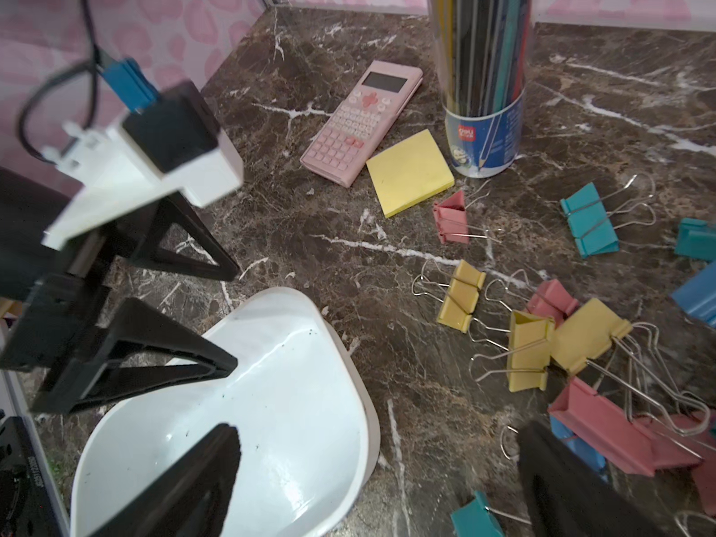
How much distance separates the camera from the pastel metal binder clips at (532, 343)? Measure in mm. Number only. 196
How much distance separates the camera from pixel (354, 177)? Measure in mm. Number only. 343
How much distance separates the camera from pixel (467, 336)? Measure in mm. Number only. 245
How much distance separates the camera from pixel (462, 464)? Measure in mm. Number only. 214
